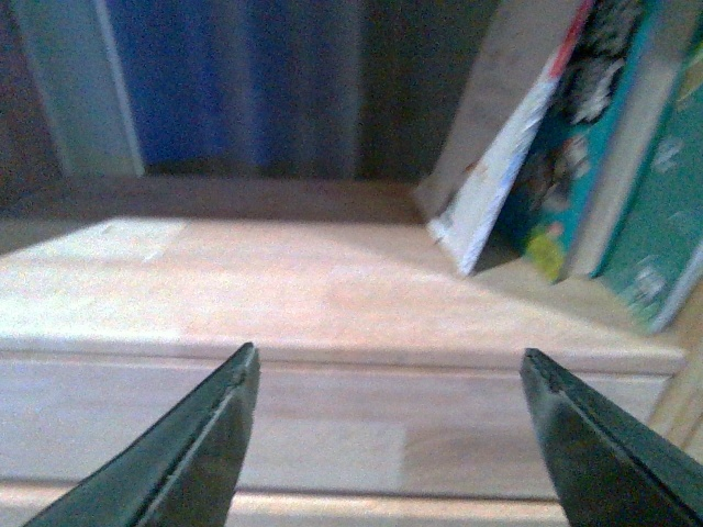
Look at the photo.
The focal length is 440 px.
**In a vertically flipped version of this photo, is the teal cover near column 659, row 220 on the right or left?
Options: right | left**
right

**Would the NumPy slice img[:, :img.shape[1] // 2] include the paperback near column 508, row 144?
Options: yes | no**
no

